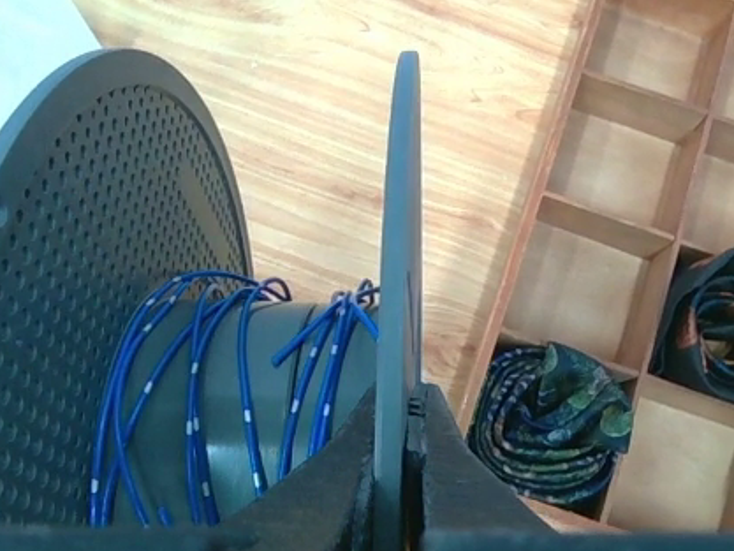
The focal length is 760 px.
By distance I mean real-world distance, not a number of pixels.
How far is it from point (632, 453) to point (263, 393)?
340 millimetres

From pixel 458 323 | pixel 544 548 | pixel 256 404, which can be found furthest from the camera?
pixel 458 323

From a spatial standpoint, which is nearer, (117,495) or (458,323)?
(117,495)

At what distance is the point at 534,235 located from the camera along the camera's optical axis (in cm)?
47.3

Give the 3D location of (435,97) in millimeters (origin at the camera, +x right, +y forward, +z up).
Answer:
(47, 505, 118)

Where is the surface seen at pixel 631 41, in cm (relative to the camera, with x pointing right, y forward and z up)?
(18.1, 50.8, 16.0)

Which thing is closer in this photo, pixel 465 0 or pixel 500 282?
pixel 500 282

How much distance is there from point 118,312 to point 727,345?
1.242 feet

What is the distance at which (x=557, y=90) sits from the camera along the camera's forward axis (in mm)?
503

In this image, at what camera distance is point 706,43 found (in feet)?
1.647

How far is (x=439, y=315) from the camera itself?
466mm

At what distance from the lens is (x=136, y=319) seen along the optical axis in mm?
163

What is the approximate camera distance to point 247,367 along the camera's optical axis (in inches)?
6.39

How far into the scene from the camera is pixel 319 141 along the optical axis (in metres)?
0.499

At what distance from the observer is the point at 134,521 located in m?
0.152

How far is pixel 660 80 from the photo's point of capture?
1.638ft

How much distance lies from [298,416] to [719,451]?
366mm

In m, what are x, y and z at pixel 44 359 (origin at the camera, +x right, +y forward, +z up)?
(-0.055, 0.136, -0.015)

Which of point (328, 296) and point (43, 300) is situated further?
point (328, 296)

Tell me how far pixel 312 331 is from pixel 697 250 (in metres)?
0.328

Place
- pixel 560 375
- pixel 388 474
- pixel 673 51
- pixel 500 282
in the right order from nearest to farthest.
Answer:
1. pixel 388 474
2. pixel 560 375
3. pixel 500 282
4. pixel 673 51

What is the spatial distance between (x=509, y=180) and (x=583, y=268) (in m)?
0.075

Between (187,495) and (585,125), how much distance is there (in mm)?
410
